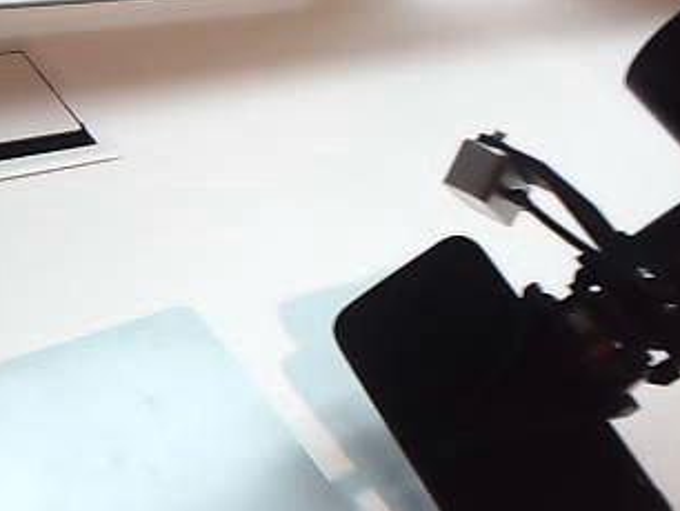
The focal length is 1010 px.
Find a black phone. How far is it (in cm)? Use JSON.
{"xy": [545, 496], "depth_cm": 41.3}
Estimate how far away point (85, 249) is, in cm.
52.1
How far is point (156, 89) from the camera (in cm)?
65.6
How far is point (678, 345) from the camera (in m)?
0.384
